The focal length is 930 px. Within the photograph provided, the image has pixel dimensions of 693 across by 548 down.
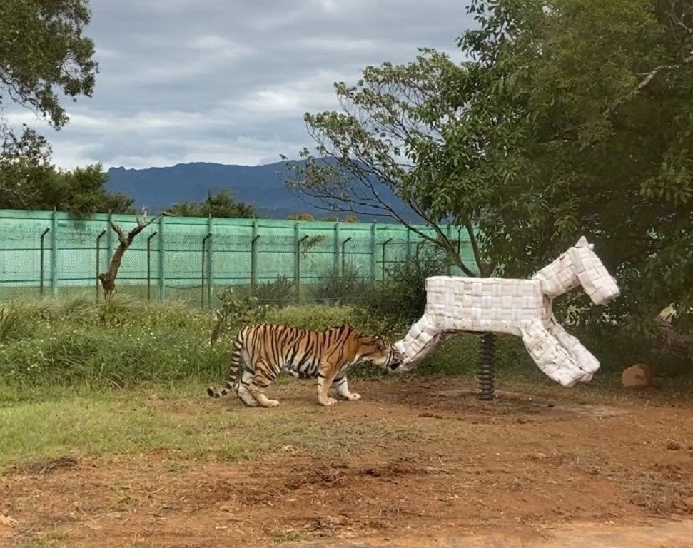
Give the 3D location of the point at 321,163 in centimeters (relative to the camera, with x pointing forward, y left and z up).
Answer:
(2078, 56, 247)

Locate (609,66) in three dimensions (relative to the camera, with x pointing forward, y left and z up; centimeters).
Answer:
(997, -281, 222)

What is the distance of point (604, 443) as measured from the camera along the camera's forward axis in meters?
8.17

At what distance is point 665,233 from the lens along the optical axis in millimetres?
11258

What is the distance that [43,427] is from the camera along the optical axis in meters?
8.09

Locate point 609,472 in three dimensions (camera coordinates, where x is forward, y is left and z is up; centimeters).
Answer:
(707, -199, -150)

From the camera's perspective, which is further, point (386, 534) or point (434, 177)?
point (434, 177)

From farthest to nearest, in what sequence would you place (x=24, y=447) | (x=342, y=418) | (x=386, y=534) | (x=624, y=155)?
(x=624, y=155)
(x=342, y=418)
(x=24, y=447)
(x=386, y=534)

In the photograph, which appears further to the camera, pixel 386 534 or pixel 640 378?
pixel 640 378

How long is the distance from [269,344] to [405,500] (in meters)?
4.31

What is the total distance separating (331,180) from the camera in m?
20.5

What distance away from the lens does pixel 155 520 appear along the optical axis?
5.54 meters

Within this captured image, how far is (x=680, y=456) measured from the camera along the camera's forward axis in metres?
7.80

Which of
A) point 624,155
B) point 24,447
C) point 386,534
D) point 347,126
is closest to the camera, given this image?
point 386,534

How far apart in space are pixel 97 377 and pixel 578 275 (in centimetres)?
549

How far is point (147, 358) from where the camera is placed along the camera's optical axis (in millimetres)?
11180

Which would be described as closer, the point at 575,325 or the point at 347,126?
the point at 575,325

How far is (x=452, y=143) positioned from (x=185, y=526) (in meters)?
7.63

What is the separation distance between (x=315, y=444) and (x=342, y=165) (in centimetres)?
1306

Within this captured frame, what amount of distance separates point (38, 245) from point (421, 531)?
60.8 ft

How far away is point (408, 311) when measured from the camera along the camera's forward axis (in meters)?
14.5

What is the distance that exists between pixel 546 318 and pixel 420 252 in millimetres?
13765

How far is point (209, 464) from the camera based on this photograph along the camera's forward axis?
6980 millimetres
